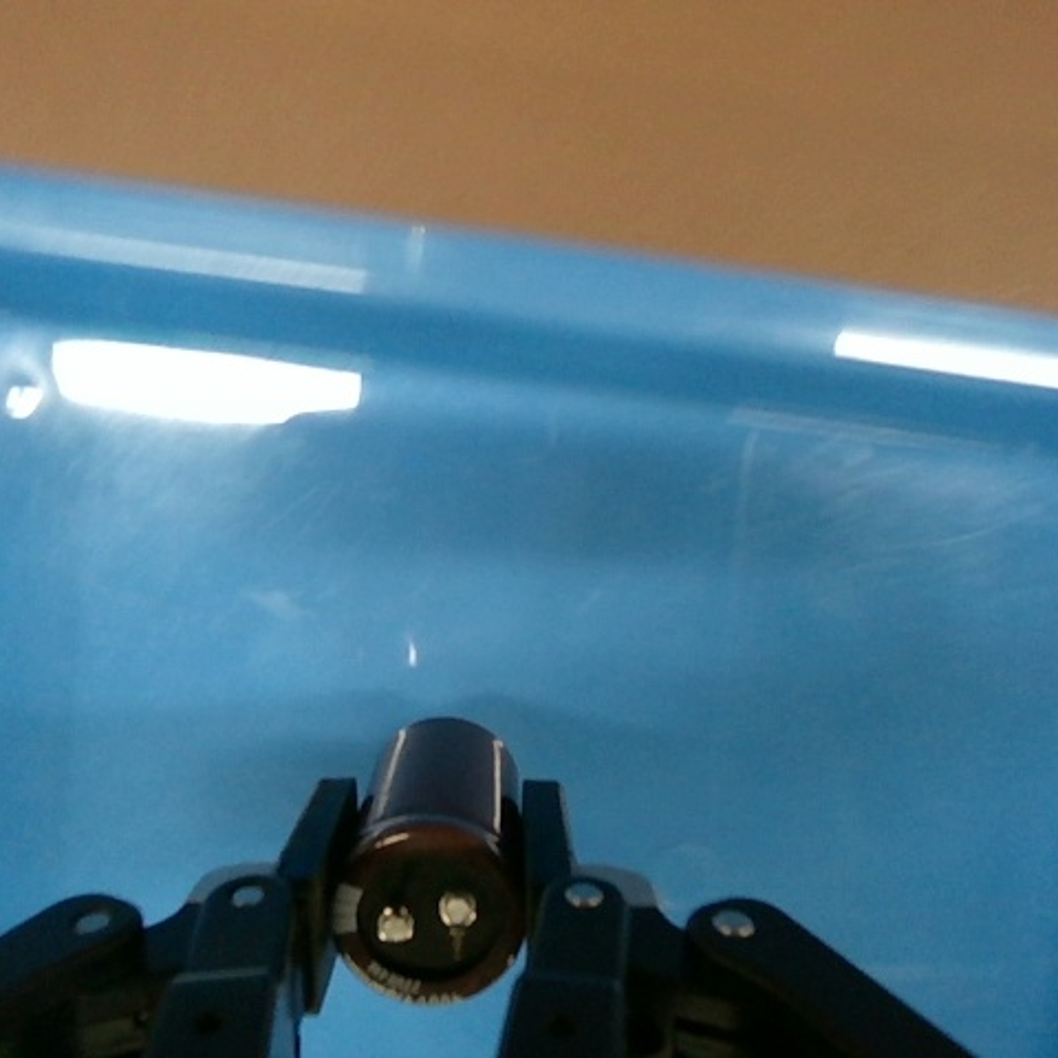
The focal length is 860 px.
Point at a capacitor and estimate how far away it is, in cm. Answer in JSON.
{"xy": [430, 909], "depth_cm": 12.5}
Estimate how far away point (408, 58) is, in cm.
17.6
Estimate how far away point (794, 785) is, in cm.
20.1
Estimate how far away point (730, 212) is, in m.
0.184
